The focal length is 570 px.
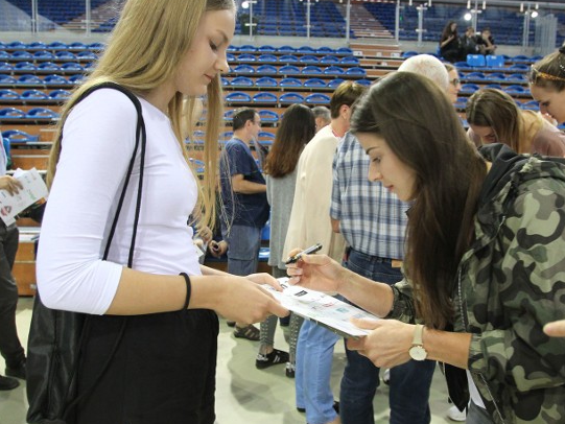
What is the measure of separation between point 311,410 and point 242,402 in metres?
0.53

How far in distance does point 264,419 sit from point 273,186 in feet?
4.97

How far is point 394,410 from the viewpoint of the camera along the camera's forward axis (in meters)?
2.30

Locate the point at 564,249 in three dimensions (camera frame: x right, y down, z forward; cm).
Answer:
(52, 7, 102)

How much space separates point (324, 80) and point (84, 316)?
10.7 m

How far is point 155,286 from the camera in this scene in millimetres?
1035

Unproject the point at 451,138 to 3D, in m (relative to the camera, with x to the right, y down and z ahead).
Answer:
(0.35, -0.15, 1.17)

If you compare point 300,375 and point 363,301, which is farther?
point 300,375

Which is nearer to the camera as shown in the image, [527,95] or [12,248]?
[12,248]

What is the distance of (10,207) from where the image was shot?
11.0 ft

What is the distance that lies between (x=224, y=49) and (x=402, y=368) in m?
1.53

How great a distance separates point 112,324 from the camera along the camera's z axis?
1.08 m

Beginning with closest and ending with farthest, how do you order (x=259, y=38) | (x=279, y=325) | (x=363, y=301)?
(x=363, y=301), (x=279, y=325), (x=259, y=38)

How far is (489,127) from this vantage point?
2.64m

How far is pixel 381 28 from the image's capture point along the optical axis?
14544 millimetres

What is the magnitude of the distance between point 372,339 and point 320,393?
6.32 feet

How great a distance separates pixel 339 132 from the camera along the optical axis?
9.93ft

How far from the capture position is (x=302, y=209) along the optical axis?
3096 mm

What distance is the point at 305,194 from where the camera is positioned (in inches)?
120

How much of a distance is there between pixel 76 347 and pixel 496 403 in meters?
0.83

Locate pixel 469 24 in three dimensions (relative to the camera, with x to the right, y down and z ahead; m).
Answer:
(4.81, -4.82, 14.47)

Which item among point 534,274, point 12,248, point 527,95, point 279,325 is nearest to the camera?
point 534,274
